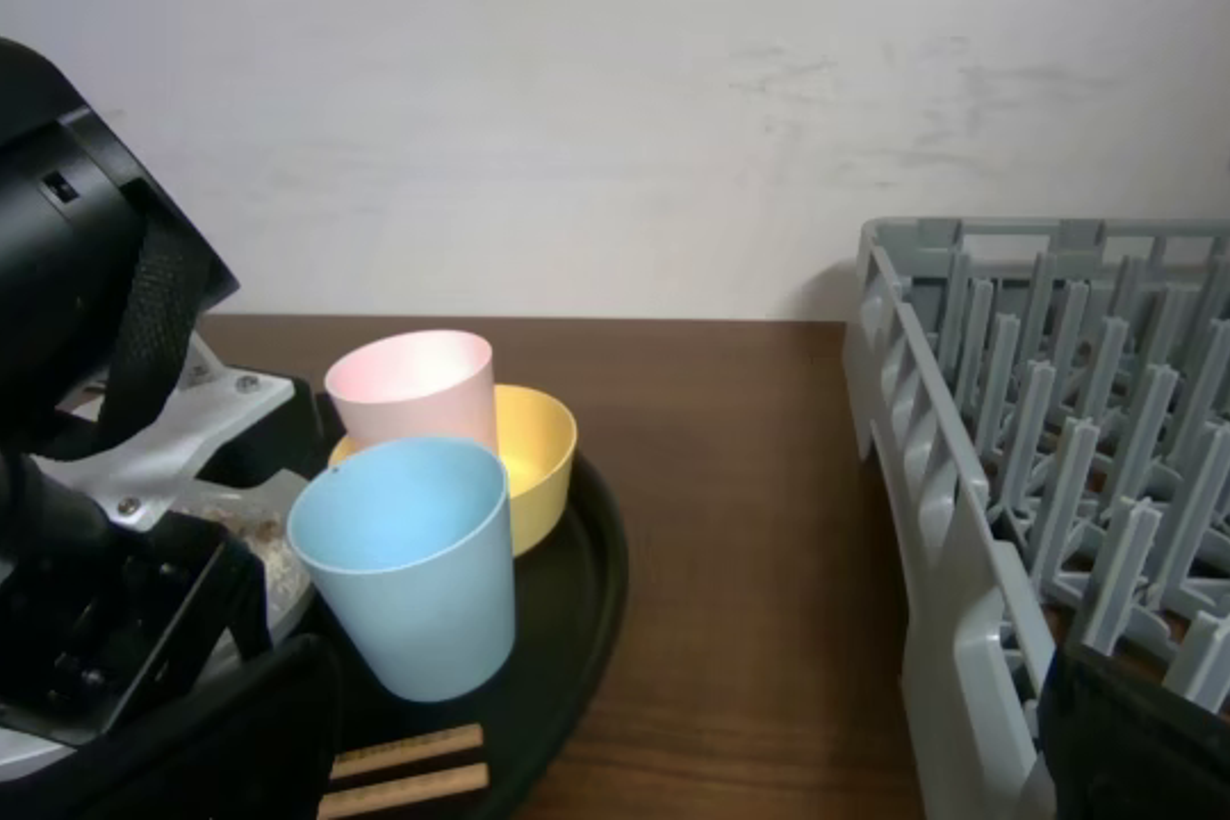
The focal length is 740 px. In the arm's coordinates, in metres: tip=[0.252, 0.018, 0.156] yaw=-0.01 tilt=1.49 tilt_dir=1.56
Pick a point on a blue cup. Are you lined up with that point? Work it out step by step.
Blue cup: pixel (402, 513)
Going straight down, the gripper lands: below the image
Error right in the image ≈ -0.121 m
Error up in the image ≈ 0.176 m
Image right, in the arm's axes = (cos(yaw), sin(yaw)) = (cos(-0.01), sin(-0.01)) = (1.000, -0.010)
Image up, in the arm's axes = (-sin(yaw), cos(yaw)) = (0.010, 1.000)
Move = error right × image right + error up × image up = -0.121 × (1.000, -0.010) + 0.176 × (0.010, 1.000) = (-0.119, 0.177) m
Target = tip + move = (0.252, 0.018) + (-0.119, 0.177) = (0.133, 0.195) m
Distance to move = √((-0.119)² + 0.177²) = 0.213 m
Lined up (within 0.02 m)? 0.213 ≥ 0.02, so no
